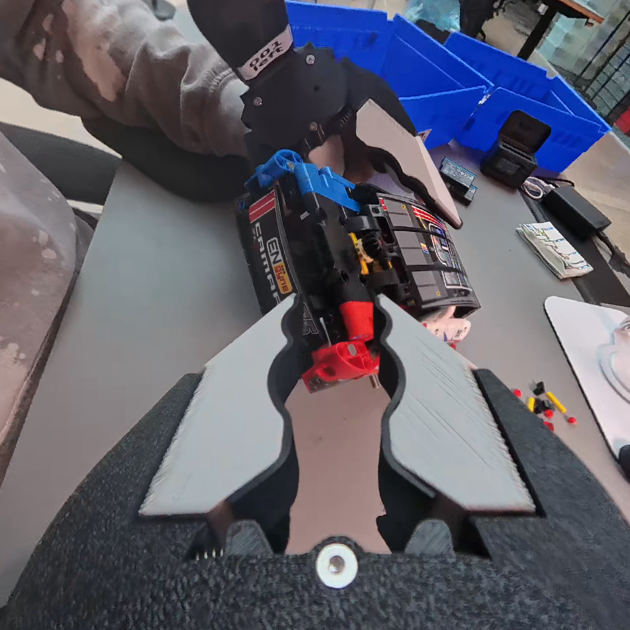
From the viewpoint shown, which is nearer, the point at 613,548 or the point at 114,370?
the point at 613,548

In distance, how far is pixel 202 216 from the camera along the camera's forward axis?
36.1 cm

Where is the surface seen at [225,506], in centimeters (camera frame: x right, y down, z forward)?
(-1.5, 3.4, 6.3)

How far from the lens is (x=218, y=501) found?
0.063 meters

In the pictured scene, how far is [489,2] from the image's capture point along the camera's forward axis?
214.2 centimetres

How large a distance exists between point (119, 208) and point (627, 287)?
0.689 meters

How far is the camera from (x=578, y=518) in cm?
5.6

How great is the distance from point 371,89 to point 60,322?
263 mm

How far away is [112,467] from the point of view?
7.1cm

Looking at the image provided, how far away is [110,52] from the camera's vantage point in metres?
0.335

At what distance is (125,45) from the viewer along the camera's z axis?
13.20 inches

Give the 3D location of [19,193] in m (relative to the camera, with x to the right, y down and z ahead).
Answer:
(-0.204, -0.083, 0.272)

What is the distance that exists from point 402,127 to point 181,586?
0.259 meters

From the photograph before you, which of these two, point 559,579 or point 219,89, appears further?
point 219,89

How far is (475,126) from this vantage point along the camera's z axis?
2.020ft

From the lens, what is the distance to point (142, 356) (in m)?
0.264

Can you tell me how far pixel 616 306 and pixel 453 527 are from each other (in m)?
0.597

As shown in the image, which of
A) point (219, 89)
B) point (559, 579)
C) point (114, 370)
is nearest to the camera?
point (559, 579)

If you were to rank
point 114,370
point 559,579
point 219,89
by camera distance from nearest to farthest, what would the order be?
point 559,579, point 114,370, point 219,89

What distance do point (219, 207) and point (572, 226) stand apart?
0.574 m

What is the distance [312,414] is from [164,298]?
14.9 cm

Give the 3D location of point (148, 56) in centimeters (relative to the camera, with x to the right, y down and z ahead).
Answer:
(-13.9, -21.7, 32.9)

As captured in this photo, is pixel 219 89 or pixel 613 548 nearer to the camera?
pixel 613 548
